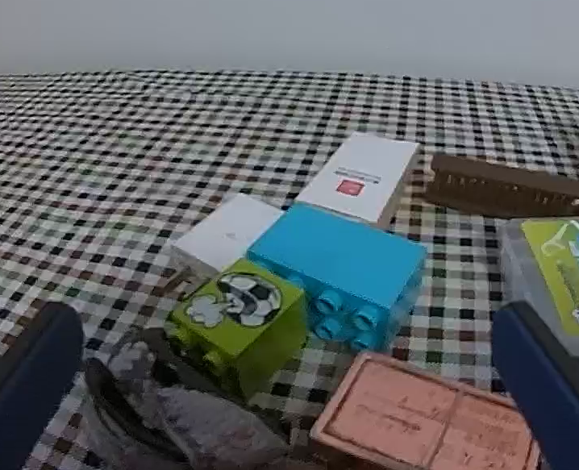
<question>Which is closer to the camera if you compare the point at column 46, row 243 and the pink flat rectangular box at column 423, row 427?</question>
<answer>Looks like the pink flat rectangular box at column 423, row 427.</answer>
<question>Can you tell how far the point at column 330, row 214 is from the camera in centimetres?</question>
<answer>I'd estimate 21.8 centimeters.</answer>
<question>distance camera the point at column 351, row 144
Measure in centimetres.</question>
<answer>Roughly 27.4 centimeters from the viewpoint.</answer>
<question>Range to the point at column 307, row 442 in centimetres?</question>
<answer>Around 17.0 centimeters.</answer>
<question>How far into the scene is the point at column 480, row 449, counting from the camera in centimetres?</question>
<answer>Depth: 14.1 centimeters.</answer>
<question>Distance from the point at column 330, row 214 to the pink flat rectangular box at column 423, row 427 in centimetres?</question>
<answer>Approximately 10.3 centimeters.</answer>
